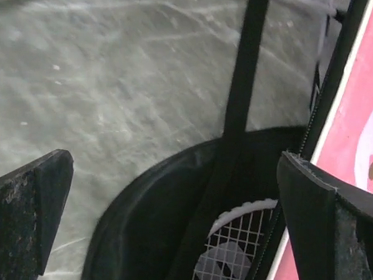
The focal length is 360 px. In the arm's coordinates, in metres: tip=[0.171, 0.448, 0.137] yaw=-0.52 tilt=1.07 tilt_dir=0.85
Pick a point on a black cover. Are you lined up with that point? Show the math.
Black cover: at (120, 249)
Where the gripper would land if it went straight down: (125, 166)
Error right in the picture: about -0.005 m
Error up in the picture: about -0.054 m
Picture right, in the arm's axes = (cos(yaw), sin(yaw)) = (cos(-0.52), sin(-0.52)) = (0.868, -0.497)
Picture up, in the arm's axes = (-sin(yaw), cos(yaw)) = (0.497, 0.868)
Move = error right * picture right + error up * picture up = -0.005 * (0.868, -0.497) + (-0.054) * (0.497, 0.868) = (-0.031, -0.044) m
Target = tip + move = (0.171, 0.448) + (-0.031, -0.044) = (0.140, 0.404) m
Length of the move = sqrt((-0.031)^2 + (-0.044)^2) = 0.054 m
Lined up (within 0.02 m)? 0.054 >= 0.02, so no
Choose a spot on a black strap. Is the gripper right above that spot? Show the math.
Black strap: at (250, 57)
Where the gripper would land if it went straight down: (125, 166)
Error right in the picture: about 0.106 m
Error up in the picture: about 0.094 m
Picture right, in the arm's axes = (cos(yaw), sin(yaw)) = (cos(-0.52), sin(-0.52)) = (0.868, -0.497)
Picture up, in the arm's axes = (-sin(yaw), cos(yaw)) = (0.497, 0.868)
Move = error right * picture right + error up * picture up = 0.106 * (0.868, -0.497) + 0.094 * (0.497, 0.868) = (0.139, 0.029) m
Target = tip + move = (0.171, 0.448) + (0.139, 0.029) = (0.310, 0.477) m
Length of the move = sqrt(0.139^2 + 0.029^2) = 0.142 m
Lined up (within 0.02 m)? 0.142 >= 0.02, so no
